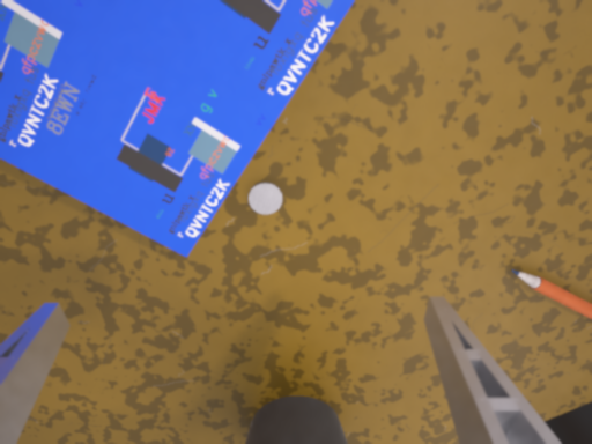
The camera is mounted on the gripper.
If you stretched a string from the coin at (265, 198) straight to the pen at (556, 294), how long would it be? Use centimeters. Around 18.0 centimeters, point to point.
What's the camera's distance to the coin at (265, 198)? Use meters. The coin at (265, 198) sits about 0.220 meters away.
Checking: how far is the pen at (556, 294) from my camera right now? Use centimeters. 24.4 centimeters, roughly.
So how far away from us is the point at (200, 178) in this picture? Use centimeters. Depth: 18.2 centimeters.
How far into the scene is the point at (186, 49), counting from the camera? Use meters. It's about 0.160 meters away.
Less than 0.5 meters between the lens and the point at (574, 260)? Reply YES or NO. YES
